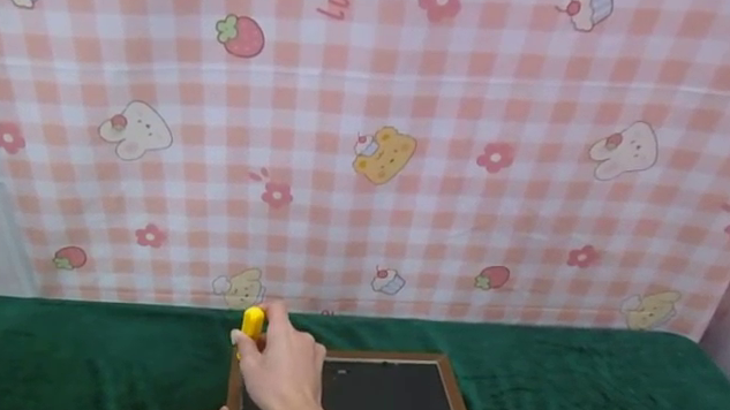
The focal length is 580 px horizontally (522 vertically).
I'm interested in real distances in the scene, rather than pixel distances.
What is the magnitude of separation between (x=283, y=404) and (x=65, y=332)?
36.0cm

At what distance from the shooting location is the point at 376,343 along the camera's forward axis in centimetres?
67.5

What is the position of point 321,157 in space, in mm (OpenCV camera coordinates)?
(-48, -55, 623)

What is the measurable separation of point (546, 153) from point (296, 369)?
1.238 feet

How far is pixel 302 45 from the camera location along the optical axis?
1.882 ft

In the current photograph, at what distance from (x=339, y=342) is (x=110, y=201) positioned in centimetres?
32.0

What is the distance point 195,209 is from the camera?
64.7 centimetres

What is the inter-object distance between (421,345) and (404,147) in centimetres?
25.9

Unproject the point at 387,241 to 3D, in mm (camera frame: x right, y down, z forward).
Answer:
(25, 48, 678)

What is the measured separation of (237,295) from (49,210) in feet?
0.808

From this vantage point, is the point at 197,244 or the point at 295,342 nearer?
the point at 295,342

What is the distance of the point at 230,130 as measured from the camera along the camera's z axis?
0.609m

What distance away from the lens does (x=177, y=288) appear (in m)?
0.692

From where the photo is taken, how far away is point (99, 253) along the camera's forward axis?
0.656 metres

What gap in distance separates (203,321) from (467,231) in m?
0.337

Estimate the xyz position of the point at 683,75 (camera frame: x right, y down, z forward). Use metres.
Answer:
(0.303, -0.134, 0.625)

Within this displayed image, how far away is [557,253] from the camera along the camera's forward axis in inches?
27.91

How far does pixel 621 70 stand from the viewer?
2.023 ft

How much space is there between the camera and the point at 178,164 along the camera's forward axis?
0.619 metres
